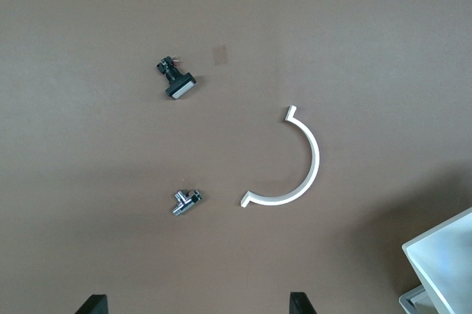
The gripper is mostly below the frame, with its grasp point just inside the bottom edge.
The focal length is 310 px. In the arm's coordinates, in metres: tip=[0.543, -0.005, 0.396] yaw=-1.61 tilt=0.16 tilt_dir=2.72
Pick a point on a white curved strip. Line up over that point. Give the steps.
White curved strip: pixel (250, 197)
Going straight down, the gripper lands at: (227, 166)
Error right in the picture ≈ 0.041 m
Error up in the picture ≈ -0.052 m
Picture right, in the arm's axes = (cos(yaw), sin(yaw)) = (cos(-1.61), sin(-1.61)) = (-0.039, -0.999)
Picture up, in the arm's axes = (-sin(yaw), cos(yaw)) = (0.999, -0.039)
Move = error right × picture right + error up × picture up = 0.041 × (-0.039, -0.999) + (-0.052) × (0.999, -0.039) = (-0.054, -0.039) m
Target = tip + move = (0.543, -0.005) + (-0.054, -0.039) = (0.489, -0.044) m
Length of the move = √((-0.054)² + (-0.039)²) = 0.067 m
Lined up before the move (within 0.02 m)? 0.067 ≥ 0.02, so no
